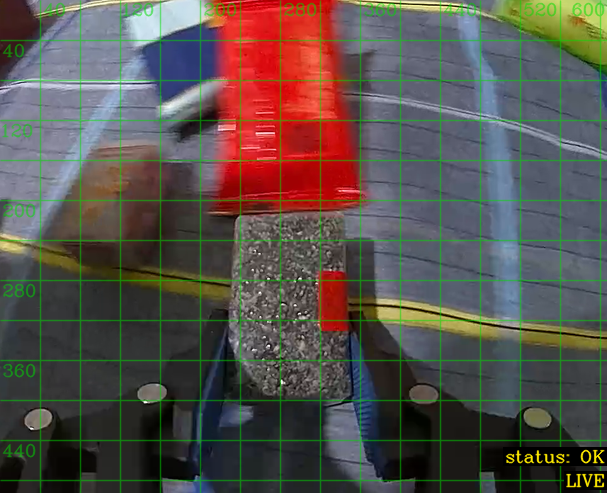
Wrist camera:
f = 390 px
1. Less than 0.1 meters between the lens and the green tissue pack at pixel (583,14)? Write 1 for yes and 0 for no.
0
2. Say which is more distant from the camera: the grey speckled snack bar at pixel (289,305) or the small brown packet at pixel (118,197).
small brown packet
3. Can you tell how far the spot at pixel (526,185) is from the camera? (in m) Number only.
0.161
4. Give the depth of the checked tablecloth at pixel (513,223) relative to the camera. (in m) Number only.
0.153
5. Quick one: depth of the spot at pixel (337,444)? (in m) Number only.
0.115
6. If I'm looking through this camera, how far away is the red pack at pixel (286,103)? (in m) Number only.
0.153
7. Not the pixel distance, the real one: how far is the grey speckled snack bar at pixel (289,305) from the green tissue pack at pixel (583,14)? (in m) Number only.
0.274
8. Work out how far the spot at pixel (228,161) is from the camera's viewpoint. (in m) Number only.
0.151
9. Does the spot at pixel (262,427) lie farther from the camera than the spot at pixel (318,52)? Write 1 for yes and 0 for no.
0
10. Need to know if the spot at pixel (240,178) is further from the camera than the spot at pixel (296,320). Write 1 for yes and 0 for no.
1
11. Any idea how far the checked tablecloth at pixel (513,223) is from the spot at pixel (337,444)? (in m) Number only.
0.116
